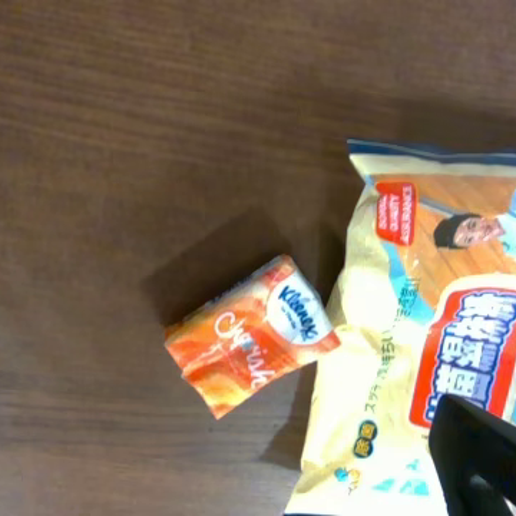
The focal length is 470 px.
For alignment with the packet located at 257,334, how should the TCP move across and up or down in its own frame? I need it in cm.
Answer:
3 cm to the right and 6 cm down
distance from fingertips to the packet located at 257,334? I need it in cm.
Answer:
Approx. 13 cm
